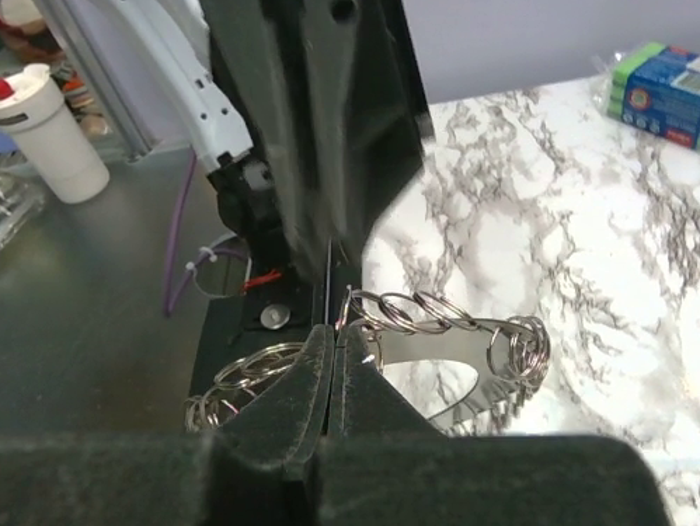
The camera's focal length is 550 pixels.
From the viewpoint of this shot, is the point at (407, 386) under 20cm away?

No

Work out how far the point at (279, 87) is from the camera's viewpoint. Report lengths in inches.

Approximately 6.7in

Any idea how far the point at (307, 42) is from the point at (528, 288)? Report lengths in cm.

Approximately 39.6cm

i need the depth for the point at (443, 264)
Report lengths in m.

Approximately 0.553m

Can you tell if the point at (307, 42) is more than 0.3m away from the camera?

No

